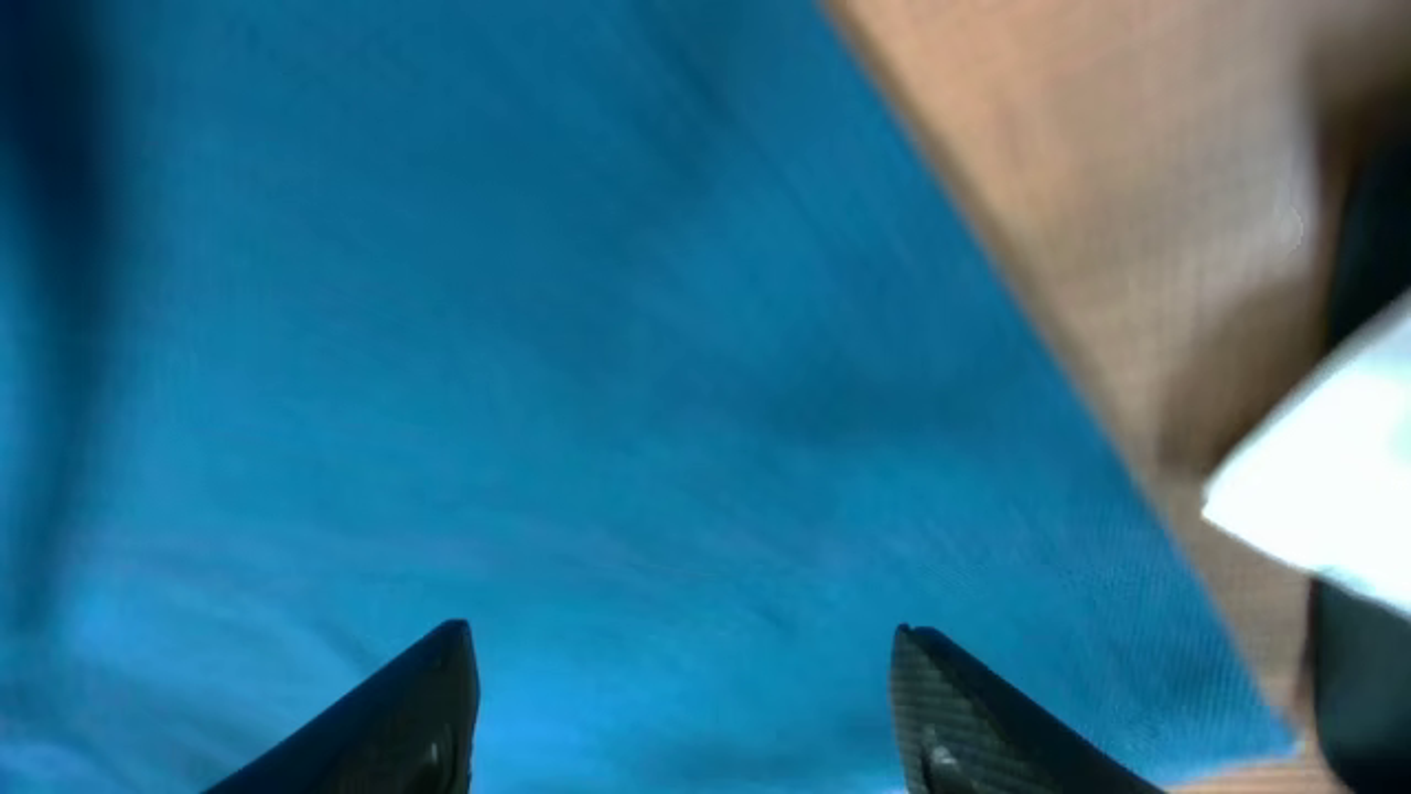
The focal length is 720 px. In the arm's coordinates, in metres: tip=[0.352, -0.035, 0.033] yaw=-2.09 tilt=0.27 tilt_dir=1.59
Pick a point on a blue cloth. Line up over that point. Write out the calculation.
Blue cloth: at (580, 373)
Going straight down, the gripper lands at: (755, 460)
Error right in the picture ≈ -0.033 m
Error up in the picture ≈ 0.013 m
Picture right, in the arm's axes = (cos(yaw), sin(yaw)) = (cos(-2.09), sin(-2.09)) = (-0.496, -0.868)
Picture up, in the arm's axes = (-sin(yaw), cos(yaw)) = (0.868, -0.496)
Move = error right × picture right + error up × picture up = -0.033 × (-0.496, -0.868) + 0.013 × (0.868, -0.496) = (0.028, 0.022) m
Target = tip + move = (0.352, -0.035) + (0.028, 0.022) = (0.380, -0.013) m
Length of the move = √(0.028² + 0.022²) = 0.036 m
Lined up before the move (within 0.02 m)? 0.036 ≥ 0.02, so no
